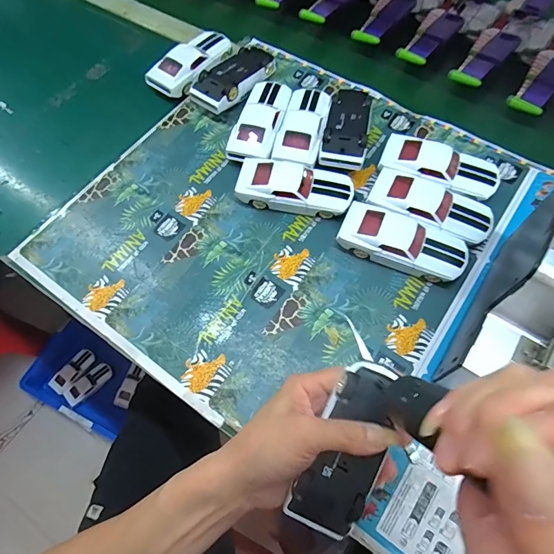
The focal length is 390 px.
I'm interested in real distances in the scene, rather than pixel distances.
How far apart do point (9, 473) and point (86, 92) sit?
99.9 cm

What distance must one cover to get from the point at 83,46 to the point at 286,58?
29.8 centimetres

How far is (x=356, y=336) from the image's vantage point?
0.391 metres

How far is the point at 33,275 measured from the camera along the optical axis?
1.400 feet

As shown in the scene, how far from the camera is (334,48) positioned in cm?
62.3

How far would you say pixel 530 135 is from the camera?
21.53 inches

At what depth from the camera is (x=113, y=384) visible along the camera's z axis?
110.8 centimetres

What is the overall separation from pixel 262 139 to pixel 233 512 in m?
0.383

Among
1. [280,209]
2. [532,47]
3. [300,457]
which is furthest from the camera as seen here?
[532,47]

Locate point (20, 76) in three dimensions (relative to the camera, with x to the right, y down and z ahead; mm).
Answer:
(-381, -297, 583)

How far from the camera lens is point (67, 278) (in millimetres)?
433

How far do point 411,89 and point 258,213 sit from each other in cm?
32.3

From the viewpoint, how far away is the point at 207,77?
50.9 centimetres

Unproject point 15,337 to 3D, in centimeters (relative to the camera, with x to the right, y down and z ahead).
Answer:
(-70.2, 16.2, 105.6)

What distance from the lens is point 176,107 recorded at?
53.5cm

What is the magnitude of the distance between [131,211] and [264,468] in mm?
330

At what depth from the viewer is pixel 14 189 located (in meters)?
0.491

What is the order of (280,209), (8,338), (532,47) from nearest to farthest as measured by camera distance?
(280,209) < (532,47) < (8,338)

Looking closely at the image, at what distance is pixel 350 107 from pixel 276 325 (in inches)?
11.40

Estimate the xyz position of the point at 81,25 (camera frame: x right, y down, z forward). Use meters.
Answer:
(-0.292, -0.376, 0.587)

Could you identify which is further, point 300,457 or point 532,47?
point 532,47

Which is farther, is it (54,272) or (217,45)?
(217,45)

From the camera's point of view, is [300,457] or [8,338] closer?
[300,457]
